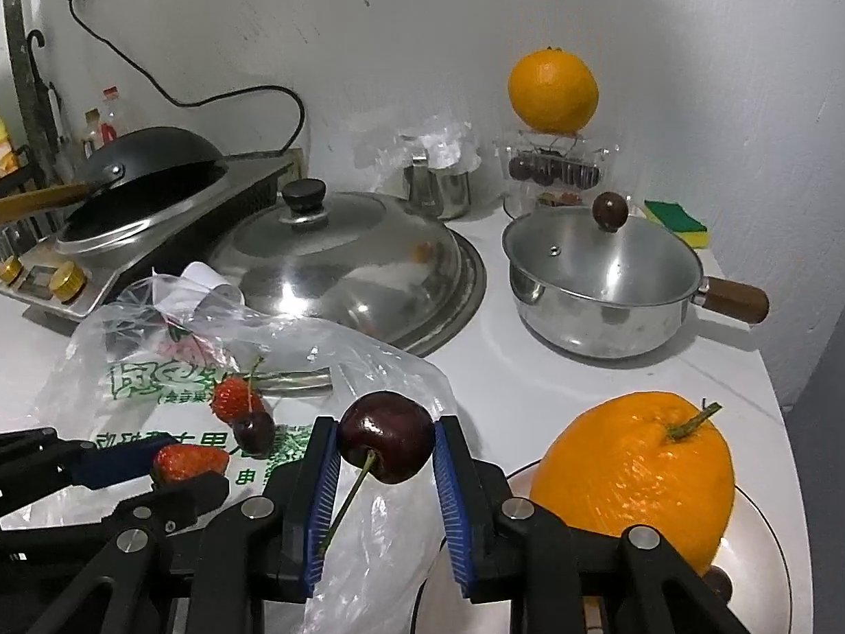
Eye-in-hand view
Moving the orange at [552, 88] over to the large steel lid requires a horizontal shift in the frame to the left.
In the image, the large steel lid is, relative to the lidded steel saucepan, on the left.
The horizontal direction the dark cherry must move in the image to reach the orange at [552, 88] is right.
In terms of distance from the viewer, the dark cherry is, compared with the lidded steel saucepan, closer.
Which way the black pan at [143, 169] moves to reach the dark cherry, left or right in the image: right.
The black pan at [143, 169] is the target; the vertical direction the lidded steel saucepan needs to travel in the image is up.
The dark cherry is the target; the vertical direction the orange at [552, 88] needs to travel in the image is down.
In distance from the camera, the orange at [552, 88] compared with the black pan at [143, 169] is closer.
